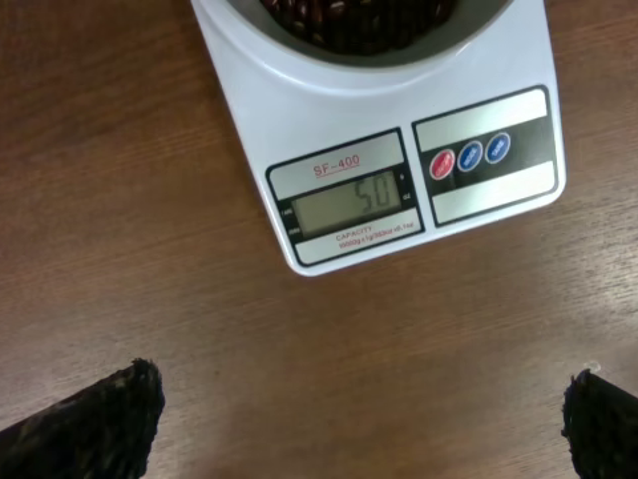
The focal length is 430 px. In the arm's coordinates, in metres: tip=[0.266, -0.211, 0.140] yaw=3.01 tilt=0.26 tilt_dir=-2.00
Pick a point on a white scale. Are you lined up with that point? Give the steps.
White scale: pixel (404, 153)
Going straight down, the gripper lands at: (350, 252)
Offset right in the image ≈ 0.026 m
Offset up in the image ≈ 0.051 m
Image right, in the arm's axes = (cos(yaw), sin(yaw)) = (cos(3.01), sin(3.01)) = (-0.991, 0.131)
Image up, in the arm's axes = (-sin(yaw), cos(yaw)) = (-0.131, -0.991)
Move = offset right × image right + offset up × image up = 0.026 × (-0.991, 0.131) + 0.051 × (-0.131, -0.991) = (-0.032, -0.047) m
Target = tip + move = (0.266, -0.211) + (-0.032, -0.047) = (0.234, -0.258) m
Length of the move = √((-0.032)² + (-0.047)²) = 0.057 m
Lined up (within 0.02 m)? 0.057 ≥ 0.02, so no
